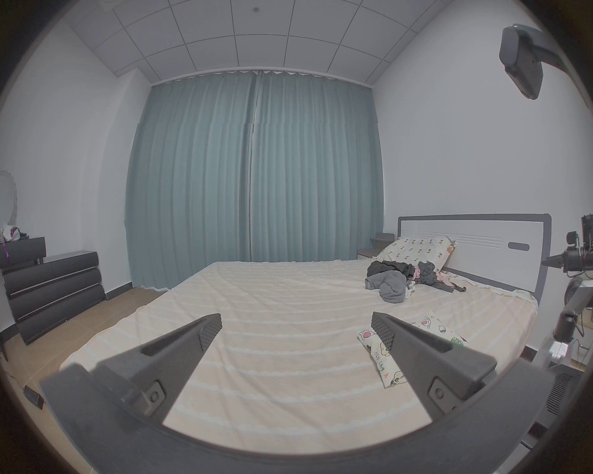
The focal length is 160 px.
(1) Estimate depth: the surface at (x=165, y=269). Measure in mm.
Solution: 1586 millimeters
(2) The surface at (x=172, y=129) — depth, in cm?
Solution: 142.9 centimeters
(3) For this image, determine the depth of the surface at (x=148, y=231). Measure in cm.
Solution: 151.1 centimeters
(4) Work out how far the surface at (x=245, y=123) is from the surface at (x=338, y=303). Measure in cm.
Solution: 202.3 centimeters
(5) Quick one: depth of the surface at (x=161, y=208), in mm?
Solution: 1516 millimeters
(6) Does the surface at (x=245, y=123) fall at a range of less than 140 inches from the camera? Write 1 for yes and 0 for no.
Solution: 1
